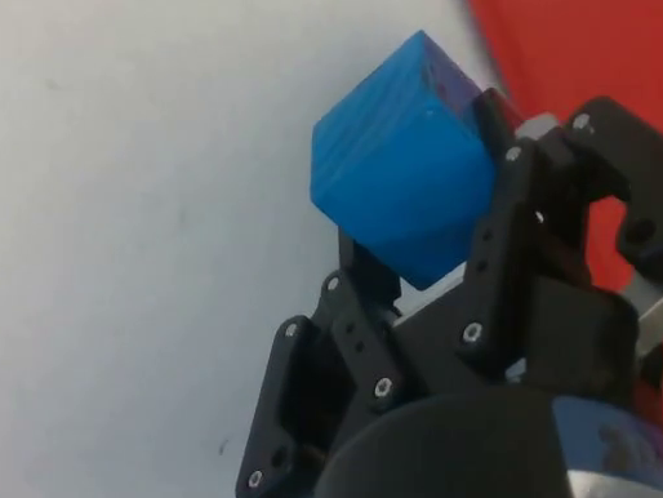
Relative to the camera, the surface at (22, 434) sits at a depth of 48.8 centimeters.
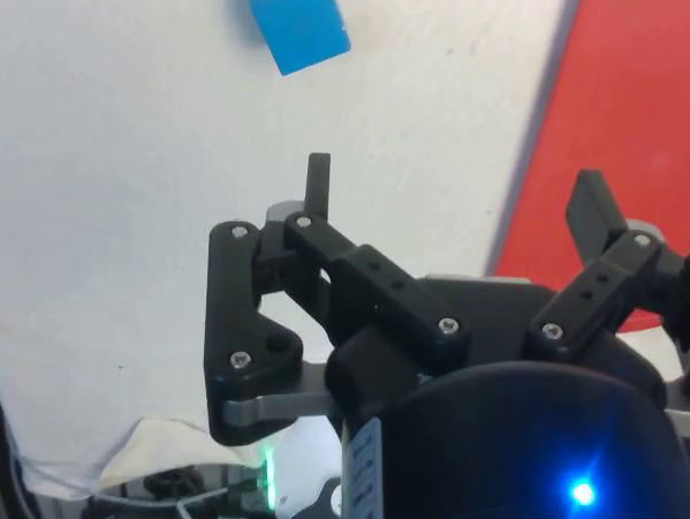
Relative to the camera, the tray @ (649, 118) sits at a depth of 56.4 centimeters.
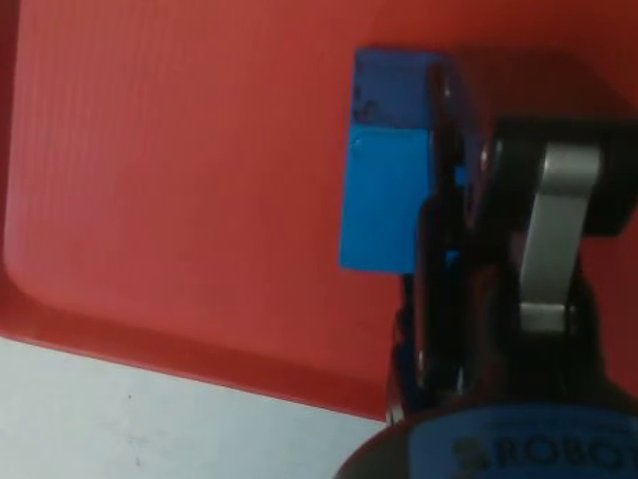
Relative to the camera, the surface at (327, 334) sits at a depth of 34.1 centimeters.
